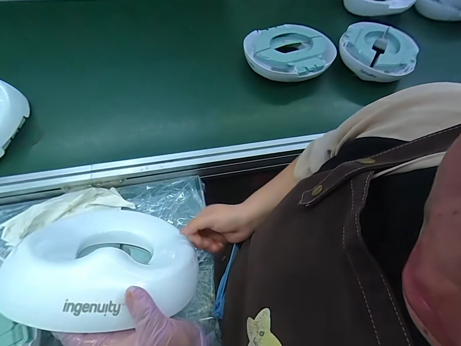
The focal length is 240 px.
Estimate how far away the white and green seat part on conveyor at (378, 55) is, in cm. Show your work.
Edge pixels: (339, 51), (419, 51)
Physical size ≈ 27.1 cm
Size in the image = 419 − 339 = 80 px
Distance from the camera = focal length × physical size ÷ size in the image = 240 × 27.1 ÷ 80 = 81.3 cm
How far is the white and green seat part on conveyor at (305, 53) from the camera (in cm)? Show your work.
Edge pixels: (247, 62), (334, 44)
Physical size ≈ 28.6 cm
Size in the image = √((334 − 247)² + (62 − 44)²) = 89 px
Distance from the camera = focal length × physical size ÷ size in the image = 240 × 28.6 ÷ 89 = 77.1 cm
